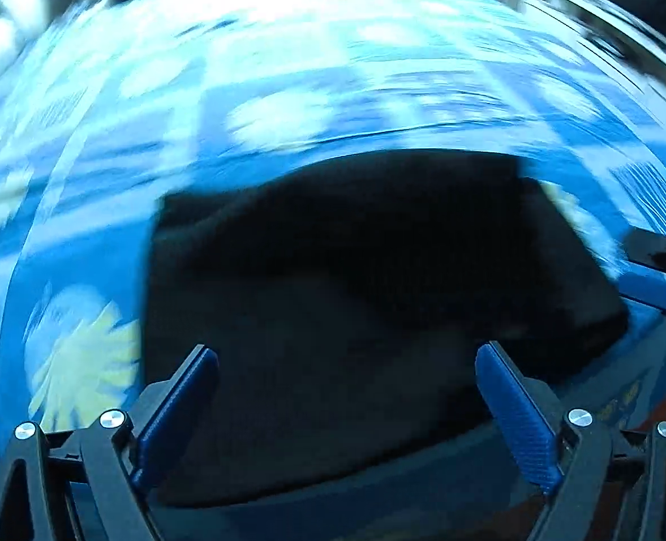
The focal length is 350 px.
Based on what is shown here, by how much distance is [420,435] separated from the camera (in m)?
0.18

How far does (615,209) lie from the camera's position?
0.957 ft

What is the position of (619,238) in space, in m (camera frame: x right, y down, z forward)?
(0.295, -0.029, 0.269)

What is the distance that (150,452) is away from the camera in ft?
0.21

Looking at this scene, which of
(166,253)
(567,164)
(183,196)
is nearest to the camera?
(166,253)

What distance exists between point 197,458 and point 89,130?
0.46m

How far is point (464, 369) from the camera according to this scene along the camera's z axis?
0.19m

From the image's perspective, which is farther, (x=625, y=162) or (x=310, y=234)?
(x=625, y=162)

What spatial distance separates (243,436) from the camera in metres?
0.17

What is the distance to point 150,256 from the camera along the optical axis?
242 millimetres

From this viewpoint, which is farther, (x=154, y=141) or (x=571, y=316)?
(x=154, y=141)

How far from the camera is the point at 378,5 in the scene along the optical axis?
0.65 m

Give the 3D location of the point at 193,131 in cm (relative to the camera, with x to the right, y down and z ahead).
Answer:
(-16.2, -15.7, 35.5)

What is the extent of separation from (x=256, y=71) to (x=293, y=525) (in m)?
0.53

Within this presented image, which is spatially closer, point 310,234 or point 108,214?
point 310,234

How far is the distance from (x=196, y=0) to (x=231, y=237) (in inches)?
41.43

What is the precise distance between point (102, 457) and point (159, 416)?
0.068ft

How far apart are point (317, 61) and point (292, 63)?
0.04m

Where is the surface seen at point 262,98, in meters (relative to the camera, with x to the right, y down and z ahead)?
(-0.090, -0.213, 0.392)

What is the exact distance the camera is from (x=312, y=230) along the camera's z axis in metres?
0.22

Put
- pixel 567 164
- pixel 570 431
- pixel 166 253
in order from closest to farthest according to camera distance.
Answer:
pixel 570 431
pixel 166 253
pixel 567 164

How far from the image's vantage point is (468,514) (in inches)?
6.38

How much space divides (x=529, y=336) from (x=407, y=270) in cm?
9.4
